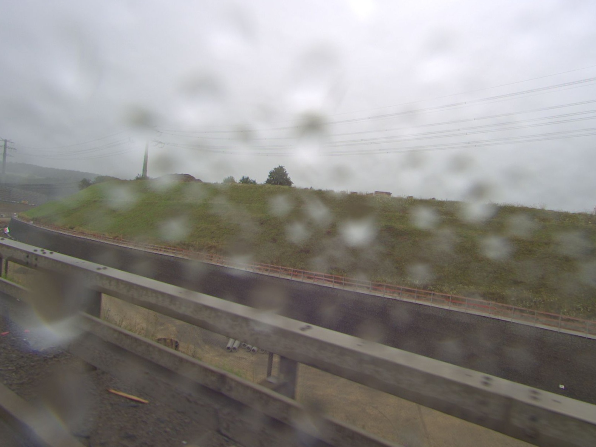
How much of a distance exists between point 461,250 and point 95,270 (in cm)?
7344

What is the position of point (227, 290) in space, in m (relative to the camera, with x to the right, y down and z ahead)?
(-10.11, 9.34, 54.31)

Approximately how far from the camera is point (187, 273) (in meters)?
61.1

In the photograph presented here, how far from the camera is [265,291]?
164ft

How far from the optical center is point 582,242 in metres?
39.8

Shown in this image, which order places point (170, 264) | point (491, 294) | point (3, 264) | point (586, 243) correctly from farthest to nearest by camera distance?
point (170, 264), point (586, 243), point (491, 294), point (3, 264)

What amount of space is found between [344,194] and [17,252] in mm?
70106

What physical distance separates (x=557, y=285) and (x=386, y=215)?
25648 millimetres

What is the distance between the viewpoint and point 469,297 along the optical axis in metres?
37.7

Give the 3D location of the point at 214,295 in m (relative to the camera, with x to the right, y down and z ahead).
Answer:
(-12.23, 10.25, 55.78)

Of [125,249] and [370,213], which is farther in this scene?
[125,249]

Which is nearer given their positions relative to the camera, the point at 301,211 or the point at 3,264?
the point at 3,264

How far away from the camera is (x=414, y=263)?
44876 millimetres

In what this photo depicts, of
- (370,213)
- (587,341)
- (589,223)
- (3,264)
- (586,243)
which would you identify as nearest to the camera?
(3,264)

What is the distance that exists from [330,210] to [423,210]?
604 inches

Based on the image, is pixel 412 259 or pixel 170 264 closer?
pixel 412 259

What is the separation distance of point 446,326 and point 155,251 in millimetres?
51645

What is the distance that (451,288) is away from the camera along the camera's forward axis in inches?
1529

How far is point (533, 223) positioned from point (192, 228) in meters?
58.8

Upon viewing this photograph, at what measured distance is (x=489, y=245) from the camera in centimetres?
4377

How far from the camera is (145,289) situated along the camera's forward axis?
6558 centimetres

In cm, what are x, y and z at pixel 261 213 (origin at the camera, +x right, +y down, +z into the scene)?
(-693, -184, 7166)

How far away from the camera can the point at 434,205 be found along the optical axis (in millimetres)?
59340
